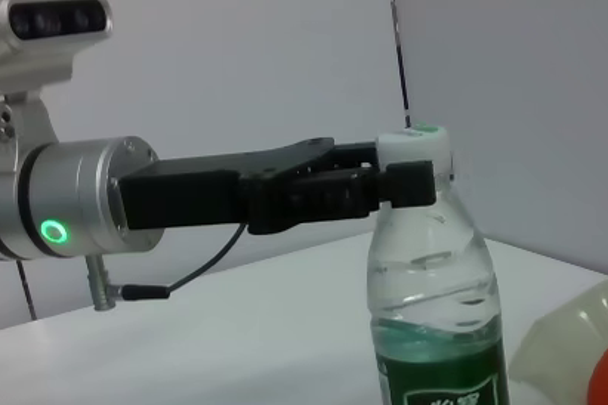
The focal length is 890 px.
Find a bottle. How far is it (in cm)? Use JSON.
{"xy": [437, 342], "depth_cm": 38.7}
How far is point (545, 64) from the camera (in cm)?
71.4
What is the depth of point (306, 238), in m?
0.93
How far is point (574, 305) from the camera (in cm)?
50.7
